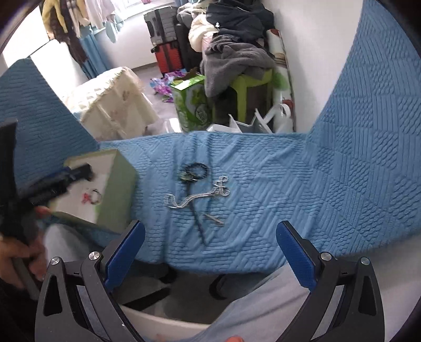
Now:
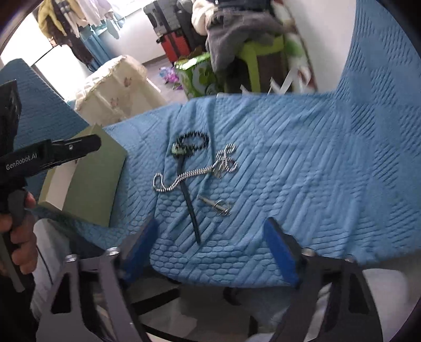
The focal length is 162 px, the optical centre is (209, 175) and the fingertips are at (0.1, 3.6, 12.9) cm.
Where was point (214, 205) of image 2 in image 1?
[213, 219]
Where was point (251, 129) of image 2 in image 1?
[240, 164]
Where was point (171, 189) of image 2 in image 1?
[182, 207]
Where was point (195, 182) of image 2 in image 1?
[199, 202]
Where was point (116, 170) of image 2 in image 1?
[131, 187]
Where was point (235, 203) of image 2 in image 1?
[228, 218]
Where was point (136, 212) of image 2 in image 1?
[153, 223]
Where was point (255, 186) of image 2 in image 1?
[241, 207]
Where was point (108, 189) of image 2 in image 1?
[126, 204]
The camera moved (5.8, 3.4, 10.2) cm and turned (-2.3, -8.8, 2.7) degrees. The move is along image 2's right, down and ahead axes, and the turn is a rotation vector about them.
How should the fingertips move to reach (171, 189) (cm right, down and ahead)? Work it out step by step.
Match in image 1: (182, 207)
Lens distortion: small
Corrected for the turn = (182, 207) rotated by (2.3, 8.8, -2.7) degrees = (209, 201)
Disparity in x = 209 - 171 = 38 px
Pixels from centre = 209 - 209 = 0 px
Depth = (focal length · move right - pixels from centre · move ahead) / disparity = (162 · 5.8 - 0 · 10.2) / 38 = (939.6 - 0) / 38 = 939.6 / 38 = 24.7 cm
Right of the camera = (x - centre x) · depth / focal length = (171 - 209) · 24.7 / 162 = -5.8 cm
Down from the camera = (y - centre y) · depth / focal length = (189 - 175) · 24.7 / 162 = 2.1 cm
From the fingertips = (right, down, depth) - fingertips = (-5.8, 2.1, 24.7) - (0.1, 3.6, 12.9) = (-5.9, -1.5, 11.8) cm
Between the fingers? no
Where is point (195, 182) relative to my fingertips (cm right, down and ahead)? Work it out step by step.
Match in image 1: (199, 202)
Lens distortion: small
Corrected for the turn = (199, 202) rotated by (2.3, 8.8, -2.7) degrees = (225, 195)
Disparity in x = 225 - 195 = 30 px
Pixels from centre = 225 - 209 = 16 px
Depth = (focal length · move right - pixels from centre · move ahead) / disparity = (162 · 5.8 - 16 · 10.2) / 30 = (939.6 - 163.2) / 30 = 776.4 / 30 = 25.9 cm
Right of the camera = (x - centre x) · depth / focal length = (195 - 209) · 25.9 / 162 = -2.2 cm
Down from the camera = (y - centre y) · depth / focal length = (182 - 175) · 25.9 / 162 = 1.1 cm
From the fingertips = (right, down, depth) - fingertips = (-2.2, 1.1, 25.9) - (0.1, 3.6, 12.9) = (-2.3, -2.5, 13.0) cm
Between the fingers? no
